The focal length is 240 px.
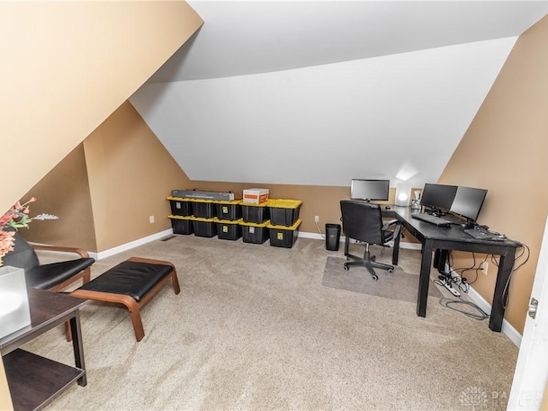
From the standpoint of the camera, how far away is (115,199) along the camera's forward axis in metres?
3.52

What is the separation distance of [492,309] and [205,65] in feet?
11.7

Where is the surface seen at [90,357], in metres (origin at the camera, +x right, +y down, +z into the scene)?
(-1.28, 1.06, 1.67)

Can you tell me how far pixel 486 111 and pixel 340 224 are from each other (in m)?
2.31

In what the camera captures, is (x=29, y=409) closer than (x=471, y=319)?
Yes

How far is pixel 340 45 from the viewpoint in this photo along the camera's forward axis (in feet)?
7.06

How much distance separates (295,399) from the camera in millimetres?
1372

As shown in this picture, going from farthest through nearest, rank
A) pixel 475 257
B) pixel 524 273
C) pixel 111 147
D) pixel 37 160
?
1. pixel 111 147
2. pixel 475 257
3. pixel 524 273
4. pixel 37 160

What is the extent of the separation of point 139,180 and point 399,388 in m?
4.12

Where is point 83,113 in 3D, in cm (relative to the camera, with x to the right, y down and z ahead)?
(-104, -50, 130)

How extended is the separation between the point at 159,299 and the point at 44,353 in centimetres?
84

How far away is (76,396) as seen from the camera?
1.39 m

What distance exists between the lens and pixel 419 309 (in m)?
2.12

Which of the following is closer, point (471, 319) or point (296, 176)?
point (471, 319)

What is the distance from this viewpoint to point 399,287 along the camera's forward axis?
104 inches

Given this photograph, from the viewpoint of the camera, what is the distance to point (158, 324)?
2.02 m

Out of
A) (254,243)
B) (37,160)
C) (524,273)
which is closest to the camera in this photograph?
(37,160)

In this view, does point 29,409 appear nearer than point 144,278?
Yes

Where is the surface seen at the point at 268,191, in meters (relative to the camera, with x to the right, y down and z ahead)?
(-0.10, -0.27, 4.46)

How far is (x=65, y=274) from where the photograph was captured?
2.07 m

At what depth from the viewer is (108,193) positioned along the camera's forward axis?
134 inches

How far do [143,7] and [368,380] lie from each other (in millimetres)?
2671

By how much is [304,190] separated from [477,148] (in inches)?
96.2
